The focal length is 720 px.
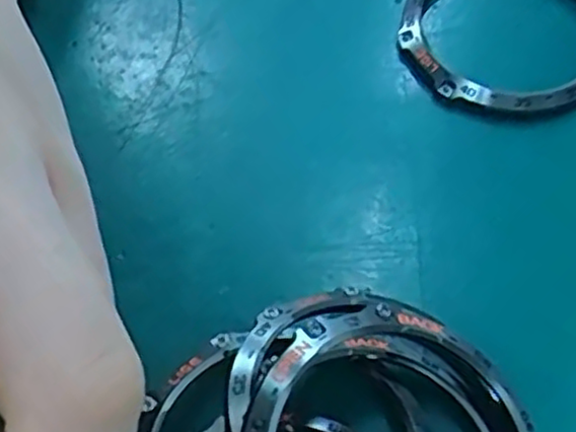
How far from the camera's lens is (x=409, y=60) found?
0.157m

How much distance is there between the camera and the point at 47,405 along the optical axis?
8.4cm

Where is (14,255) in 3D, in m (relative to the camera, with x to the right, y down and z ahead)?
(-0.034, 0.005, 0.091)

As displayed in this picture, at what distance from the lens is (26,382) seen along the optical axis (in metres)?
0.085

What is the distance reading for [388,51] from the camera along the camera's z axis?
16.4 cm

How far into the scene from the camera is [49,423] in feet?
0.277

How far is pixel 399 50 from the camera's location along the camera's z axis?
160 mm

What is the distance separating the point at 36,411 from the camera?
85mm

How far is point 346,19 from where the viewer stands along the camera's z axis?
177 millimetres

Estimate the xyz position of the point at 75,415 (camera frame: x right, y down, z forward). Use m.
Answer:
(-0.024, 0.023, 0.084)

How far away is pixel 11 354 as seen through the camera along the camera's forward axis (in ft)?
0.283

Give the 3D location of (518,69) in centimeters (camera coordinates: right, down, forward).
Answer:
(5.7, -3.6, 17.5)
